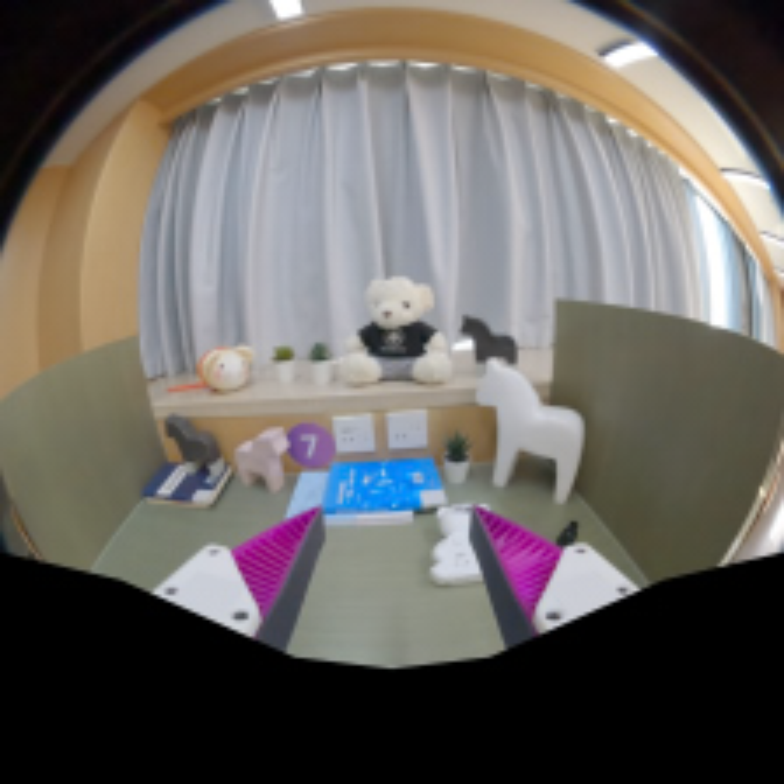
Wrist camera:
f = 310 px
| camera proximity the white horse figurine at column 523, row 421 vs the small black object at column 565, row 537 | the small black object |
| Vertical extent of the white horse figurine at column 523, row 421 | 244 mm |
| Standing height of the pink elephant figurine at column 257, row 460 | 145 mm |
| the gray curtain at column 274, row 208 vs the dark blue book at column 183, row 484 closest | the dark blue book |
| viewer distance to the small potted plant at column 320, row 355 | 712 mm |
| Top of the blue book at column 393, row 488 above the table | 31 mm |
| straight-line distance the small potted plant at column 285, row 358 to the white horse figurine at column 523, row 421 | 582 mm |
